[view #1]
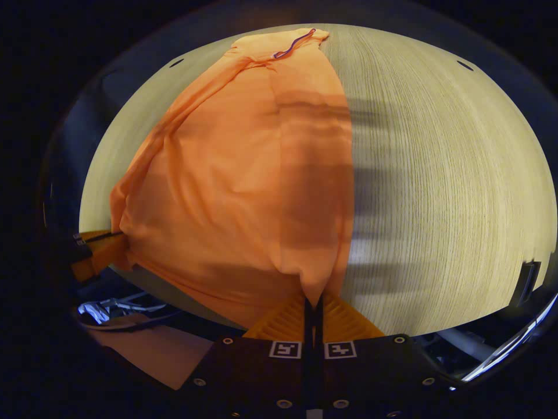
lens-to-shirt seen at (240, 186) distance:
0.155 meters
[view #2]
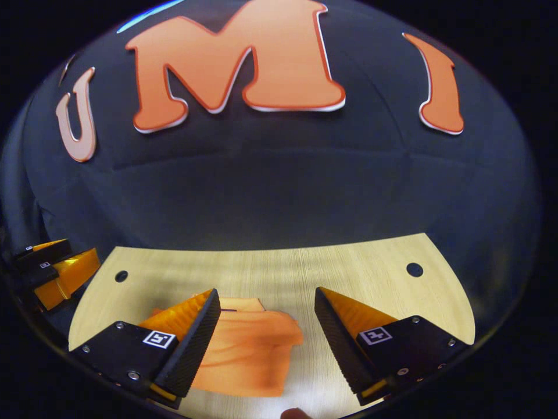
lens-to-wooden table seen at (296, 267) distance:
0.429 meters
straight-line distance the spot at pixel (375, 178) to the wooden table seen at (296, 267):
0.297 meters
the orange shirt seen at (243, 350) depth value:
0.230 meters
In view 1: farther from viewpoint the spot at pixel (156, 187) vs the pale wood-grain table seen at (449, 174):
the spot at pixel (156, 187)
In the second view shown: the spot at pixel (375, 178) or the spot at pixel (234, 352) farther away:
the spot at pixel (375, 178)
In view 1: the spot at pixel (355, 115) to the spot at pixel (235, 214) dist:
0.158 meters
